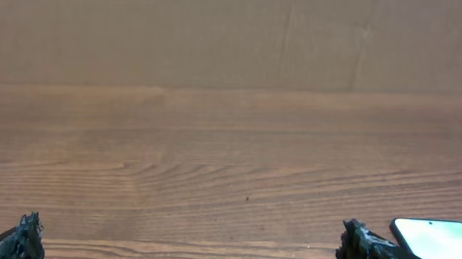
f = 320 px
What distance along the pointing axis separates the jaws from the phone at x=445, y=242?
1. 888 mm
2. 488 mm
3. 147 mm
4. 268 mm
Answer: 3
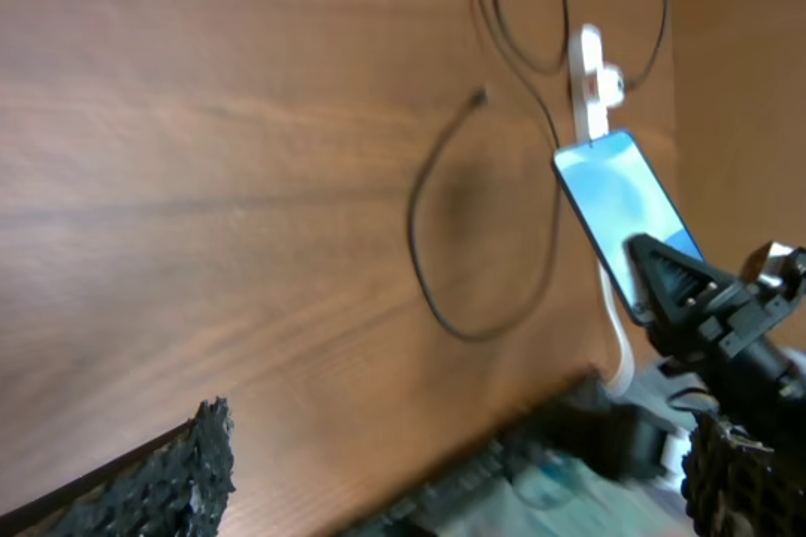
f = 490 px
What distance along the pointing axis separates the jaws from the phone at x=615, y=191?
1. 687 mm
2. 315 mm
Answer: 2
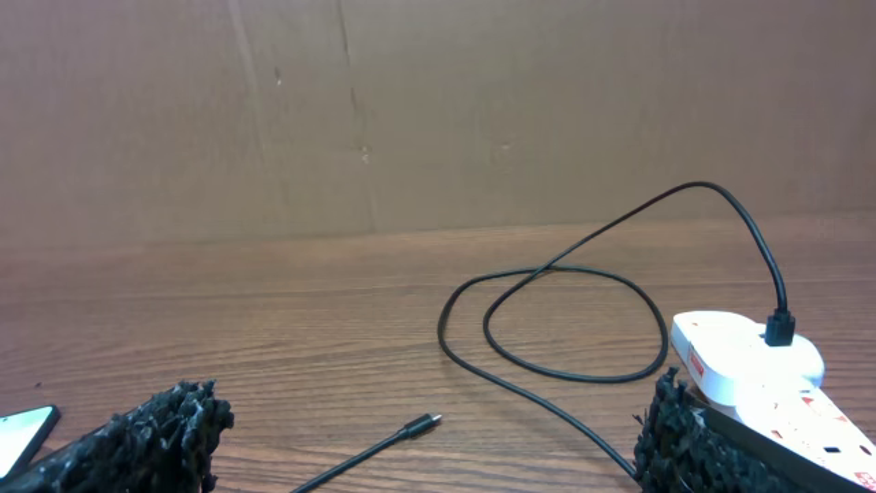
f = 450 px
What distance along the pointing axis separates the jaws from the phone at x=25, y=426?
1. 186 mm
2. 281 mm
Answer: 1
